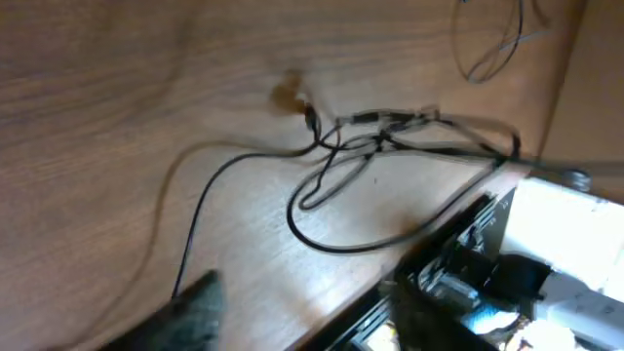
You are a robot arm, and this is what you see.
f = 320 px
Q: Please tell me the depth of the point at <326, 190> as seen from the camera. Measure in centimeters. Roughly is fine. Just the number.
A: 33
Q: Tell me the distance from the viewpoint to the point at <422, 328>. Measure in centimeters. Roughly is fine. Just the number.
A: 7
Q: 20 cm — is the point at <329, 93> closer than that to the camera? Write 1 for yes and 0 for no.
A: 0
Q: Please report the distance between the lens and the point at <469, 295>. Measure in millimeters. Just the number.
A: 516
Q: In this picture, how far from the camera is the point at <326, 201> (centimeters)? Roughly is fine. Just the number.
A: 33
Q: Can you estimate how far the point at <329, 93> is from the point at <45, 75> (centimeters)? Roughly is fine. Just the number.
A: 20
